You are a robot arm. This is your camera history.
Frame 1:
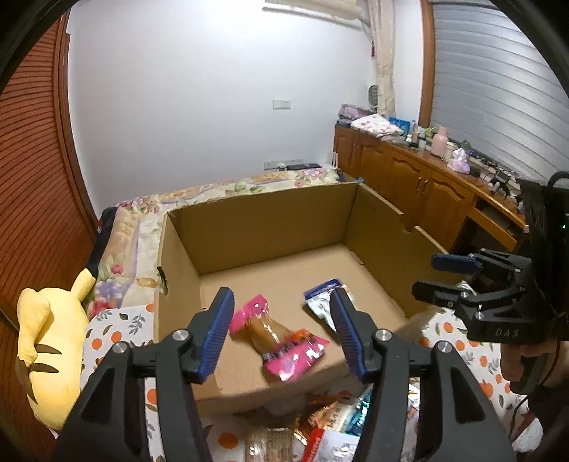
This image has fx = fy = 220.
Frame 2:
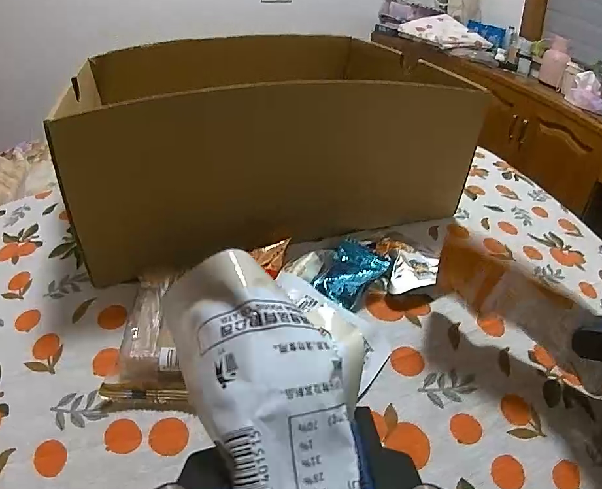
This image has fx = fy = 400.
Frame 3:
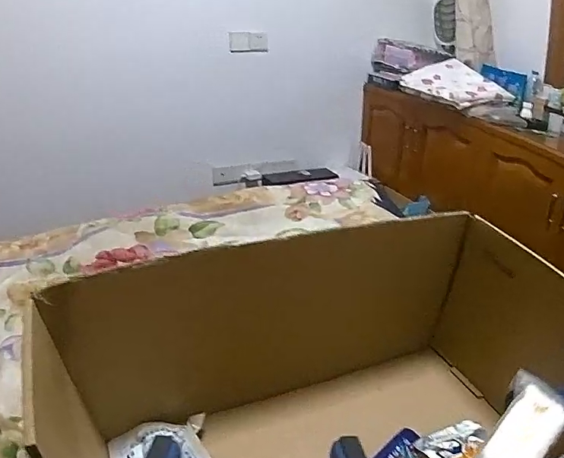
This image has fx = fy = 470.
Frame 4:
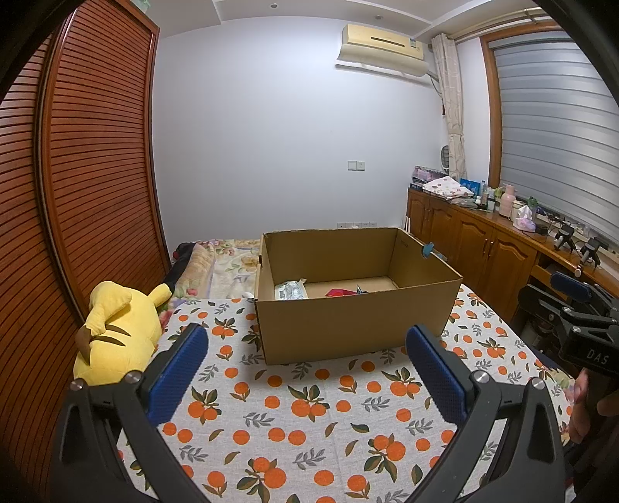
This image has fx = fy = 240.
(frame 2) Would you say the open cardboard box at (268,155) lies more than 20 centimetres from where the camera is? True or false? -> true
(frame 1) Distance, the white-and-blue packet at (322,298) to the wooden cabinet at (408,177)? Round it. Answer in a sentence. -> Going straight from the white-and-blue packet at (322,298) to the wooden cabinet at (408,177) covers 145 centimetres.
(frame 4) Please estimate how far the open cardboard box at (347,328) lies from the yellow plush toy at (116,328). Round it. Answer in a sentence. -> The 3D distance between the open cardboard box at (347,328) and the yellow plush toy at (116,328) comes to 55 centimetres.
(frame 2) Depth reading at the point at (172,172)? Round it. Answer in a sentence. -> The distance between the lens and the point at (172,172) is 22 centimetres.
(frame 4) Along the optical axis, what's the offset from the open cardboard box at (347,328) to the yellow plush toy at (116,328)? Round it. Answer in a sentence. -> From the camera, the yellow plush toy at (116,328) is more distant than the open cardboard box at (347,328) by 12 centimetres.
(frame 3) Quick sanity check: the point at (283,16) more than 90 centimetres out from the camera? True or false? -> true
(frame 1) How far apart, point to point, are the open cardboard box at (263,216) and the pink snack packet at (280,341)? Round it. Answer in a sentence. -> The vector from the open cardboard box at (263,216) to the pink snack packet at (280,341) has a length of 17 centimetres.
